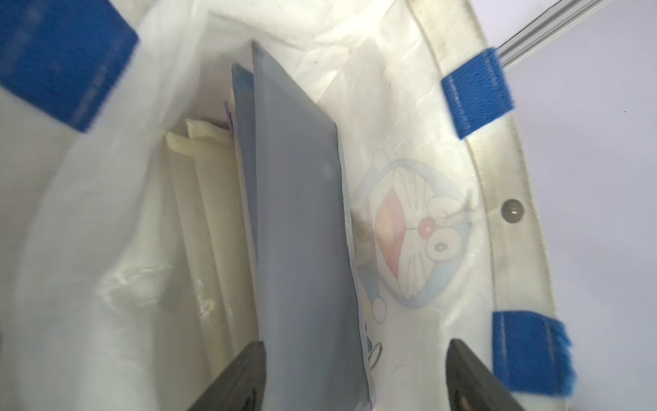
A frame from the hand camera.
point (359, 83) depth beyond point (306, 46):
4.7 centimeters
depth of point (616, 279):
41.7 centimeters
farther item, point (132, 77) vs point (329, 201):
point (329, 201)
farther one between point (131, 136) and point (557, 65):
point (557, 65)
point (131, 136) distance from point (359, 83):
16.4 centimeters
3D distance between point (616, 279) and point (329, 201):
55.1 centimeters
